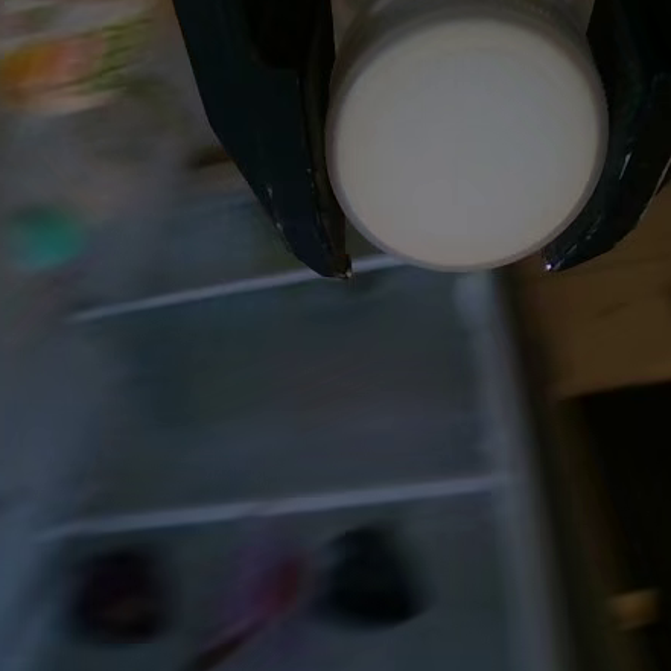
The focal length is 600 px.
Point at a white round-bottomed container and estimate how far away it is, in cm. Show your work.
Position in the image: (466, 122)
Endpoints: (329, 118), (606, 118)
Apparent size = 606 - 329 = 277 px
Physical size ≈ 3.3 cm
Depth = focal length * physical size / apparent size = 600 * 3.3 / 277 = 7.1 cm
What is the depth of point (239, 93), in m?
0.07
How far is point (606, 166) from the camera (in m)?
0.08
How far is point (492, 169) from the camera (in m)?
0.08
